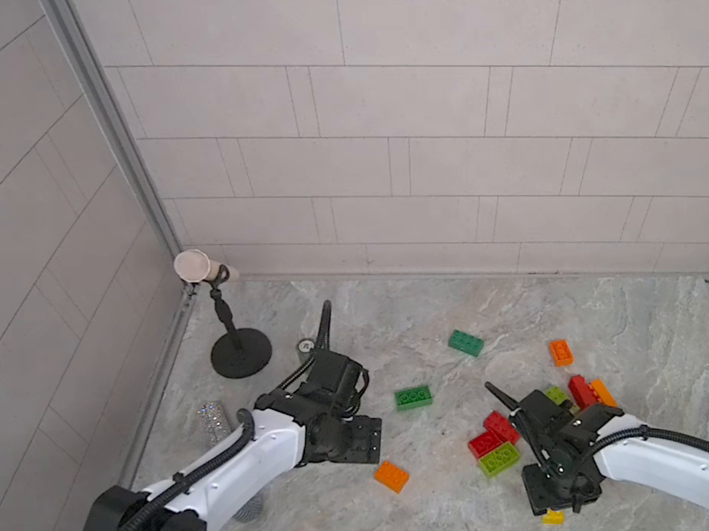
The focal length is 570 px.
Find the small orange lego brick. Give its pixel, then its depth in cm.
(561, 355), 105.8 cm
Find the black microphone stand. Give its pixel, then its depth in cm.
(237, 354), 105.7 cm
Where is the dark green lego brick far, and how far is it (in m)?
(461, 341), 1.082 m
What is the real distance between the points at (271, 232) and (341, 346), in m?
0.285
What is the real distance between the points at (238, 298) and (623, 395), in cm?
78.3
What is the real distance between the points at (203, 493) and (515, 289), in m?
0.837
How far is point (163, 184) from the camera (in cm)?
107.0
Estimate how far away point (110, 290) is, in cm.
97.4
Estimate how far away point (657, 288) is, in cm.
119.7
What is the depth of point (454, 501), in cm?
90.1
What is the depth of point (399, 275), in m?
1.247
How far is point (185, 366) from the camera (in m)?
1.058
